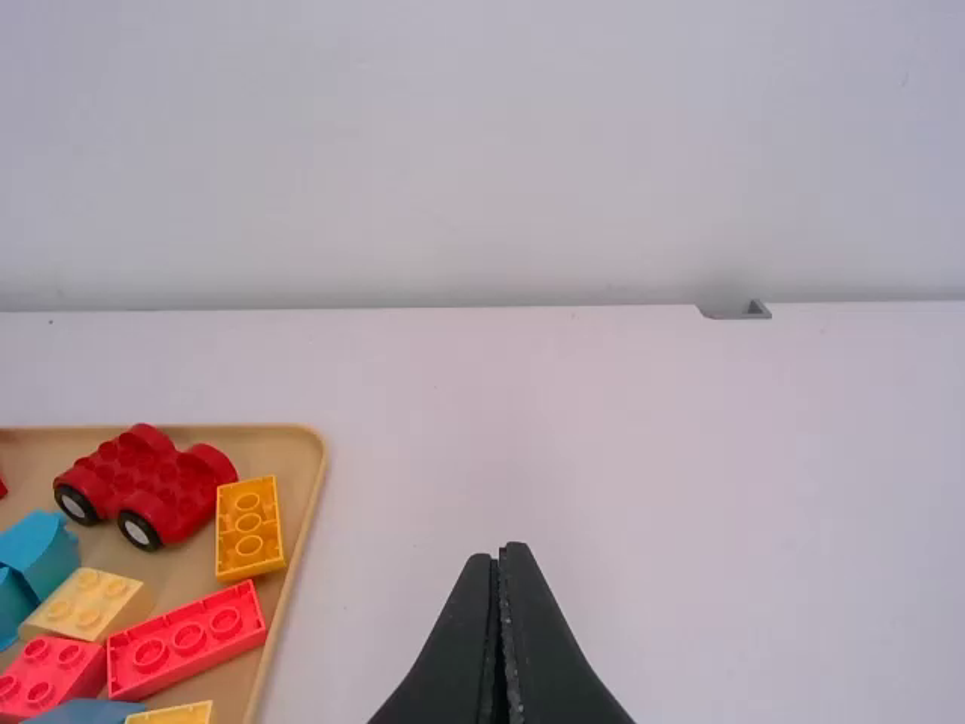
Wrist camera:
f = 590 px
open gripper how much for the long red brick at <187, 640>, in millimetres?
About 33 mm across.
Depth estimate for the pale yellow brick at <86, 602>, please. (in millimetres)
274 mm.
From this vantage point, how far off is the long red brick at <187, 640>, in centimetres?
About 26.7 cm.
